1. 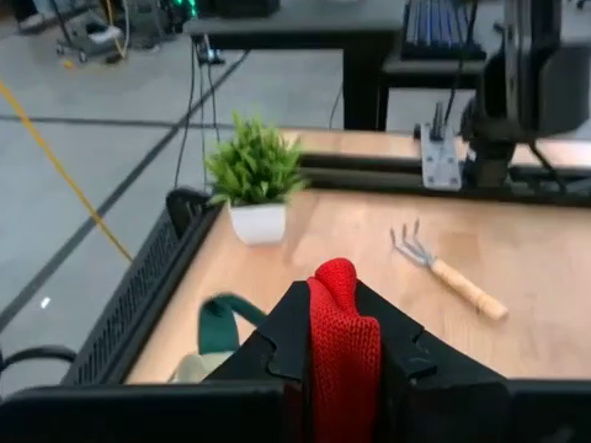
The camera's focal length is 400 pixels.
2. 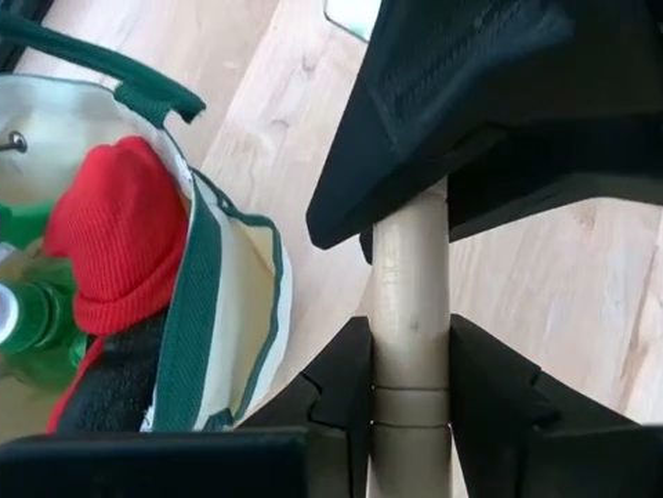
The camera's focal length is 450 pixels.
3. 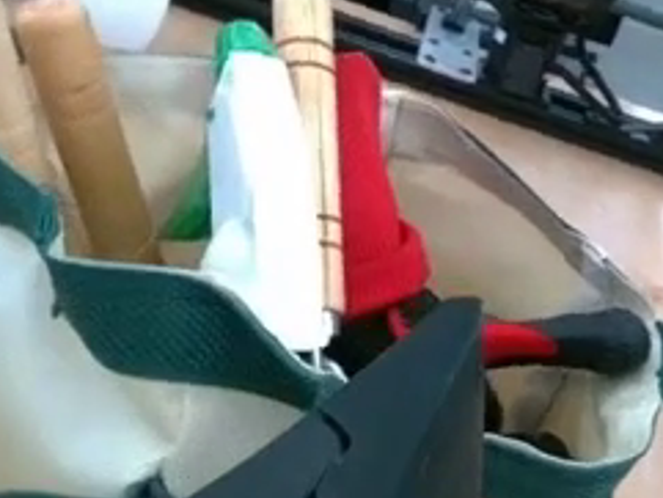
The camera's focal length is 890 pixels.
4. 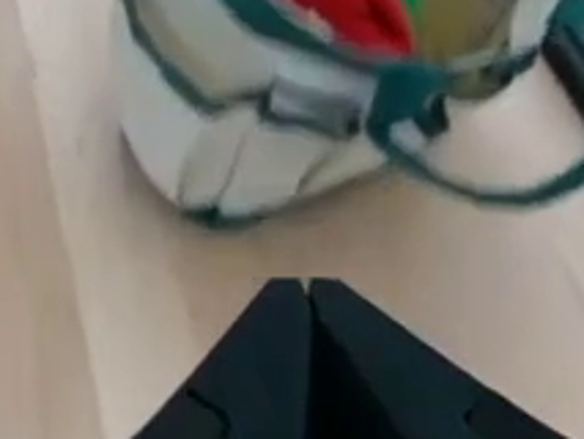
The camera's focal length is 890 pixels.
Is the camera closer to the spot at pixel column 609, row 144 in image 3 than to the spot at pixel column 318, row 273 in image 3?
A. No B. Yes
A
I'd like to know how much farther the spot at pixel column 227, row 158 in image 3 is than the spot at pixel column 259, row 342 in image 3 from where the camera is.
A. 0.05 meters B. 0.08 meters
A
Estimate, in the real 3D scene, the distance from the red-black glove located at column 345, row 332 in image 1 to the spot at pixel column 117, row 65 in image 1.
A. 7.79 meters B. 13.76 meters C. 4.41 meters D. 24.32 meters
C
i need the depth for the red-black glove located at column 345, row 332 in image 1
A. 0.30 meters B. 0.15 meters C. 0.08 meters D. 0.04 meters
C
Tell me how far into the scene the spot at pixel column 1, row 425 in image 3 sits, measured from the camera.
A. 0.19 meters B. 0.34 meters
A
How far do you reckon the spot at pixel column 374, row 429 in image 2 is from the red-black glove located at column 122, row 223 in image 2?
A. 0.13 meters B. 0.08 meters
A
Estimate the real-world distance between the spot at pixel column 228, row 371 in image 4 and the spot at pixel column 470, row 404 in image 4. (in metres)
0.02 meters
